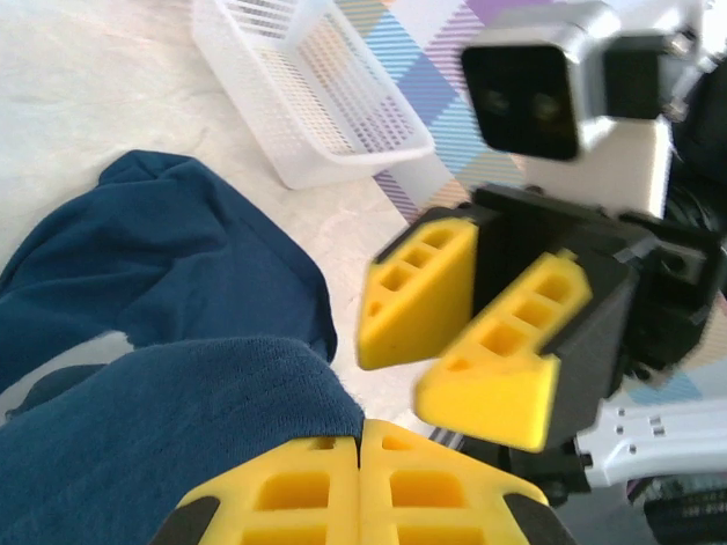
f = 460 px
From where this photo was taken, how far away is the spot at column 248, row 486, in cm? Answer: Looks like 7 centimeters.
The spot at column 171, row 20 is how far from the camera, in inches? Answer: 25 inches.
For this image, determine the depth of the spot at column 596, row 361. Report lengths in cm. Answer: That's 13 centimeters.
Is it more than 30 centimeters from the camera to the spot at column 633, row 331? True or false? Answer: False.
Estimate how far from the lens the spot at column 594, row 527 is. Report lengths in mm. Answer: The spot at column 594, row 527 sits about 615 millimeters away.
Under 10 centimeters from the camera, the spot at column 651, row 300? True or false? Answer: False.
